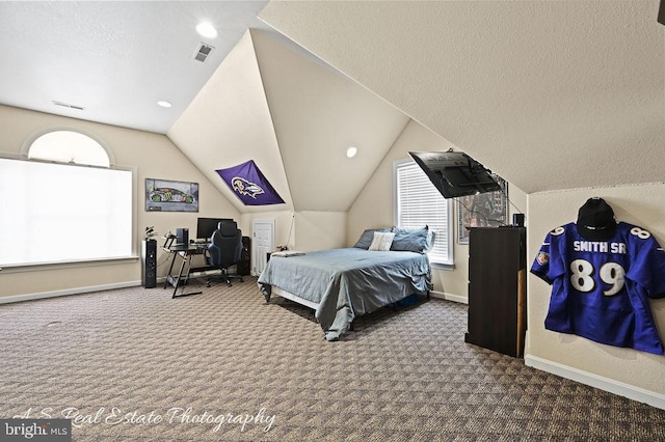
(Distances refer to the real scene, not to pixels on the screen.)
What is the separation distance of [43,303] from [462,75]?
5.69 meters

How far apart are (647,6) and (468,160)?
76.7 inches

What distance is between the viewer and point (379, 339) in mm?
2588

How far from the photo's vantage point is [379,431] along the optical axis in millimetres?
1431

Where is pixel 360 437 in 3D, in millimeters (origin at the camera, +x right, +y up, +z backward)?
(142, -1119, -1391)

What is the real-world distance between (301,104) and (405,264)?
2.38 m

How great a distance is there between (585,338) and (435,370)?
1025mm

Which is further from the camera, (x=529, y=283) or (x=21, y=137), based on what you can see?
(x=21, y=137)

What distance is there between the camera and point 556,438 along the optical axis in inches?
54.1

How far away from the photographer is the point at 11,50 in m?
2.68

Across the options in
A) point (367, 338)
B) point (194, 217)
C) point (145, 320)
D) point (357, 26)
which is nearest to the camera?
point (357, 26)

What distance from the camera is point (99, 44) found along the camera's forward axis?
260 centimetres

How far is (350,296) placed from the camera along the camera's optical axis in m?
2.74

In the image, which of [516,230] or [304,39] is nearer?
[304,39]

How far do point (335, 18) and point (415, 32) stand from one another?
1.64 ft

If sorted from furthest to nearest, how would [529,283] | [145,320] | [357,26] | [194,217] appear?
[194,217]
[145,320]
[529,283]
[357,26]

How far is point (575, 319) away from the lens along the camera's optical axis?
6.14 ft

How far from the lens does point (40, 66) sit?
2.96 metres

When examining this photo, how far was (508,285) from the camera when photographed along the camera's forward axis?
2275 millimetres

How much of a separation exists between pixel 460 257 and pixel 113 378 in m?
3.90

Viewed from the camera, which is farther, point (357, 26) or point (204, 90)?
point (204, 90)

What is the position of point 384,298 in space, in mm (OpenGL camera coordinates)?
(598, -882, -3066)

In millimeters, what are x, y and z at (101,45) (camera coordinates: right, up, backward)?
(-2244, 1710, -2613)
